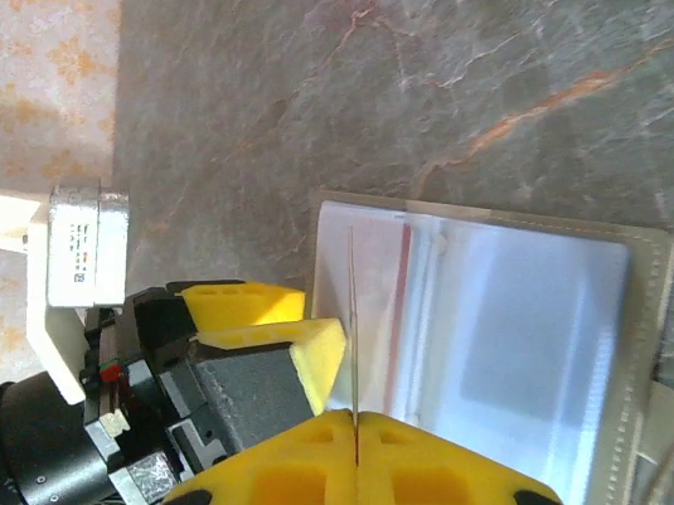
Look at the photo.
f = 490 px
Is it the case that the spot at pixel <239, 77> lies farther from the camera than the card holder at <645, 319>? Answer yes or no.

yes

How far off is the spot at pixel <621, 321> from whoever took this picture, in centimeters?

About 13.7 centimeters.

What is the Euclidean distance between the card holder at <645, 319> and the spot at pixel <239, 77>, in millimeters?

approx 285 millimeters

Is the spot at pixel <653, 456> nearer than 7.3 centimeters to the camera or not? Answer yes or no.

no

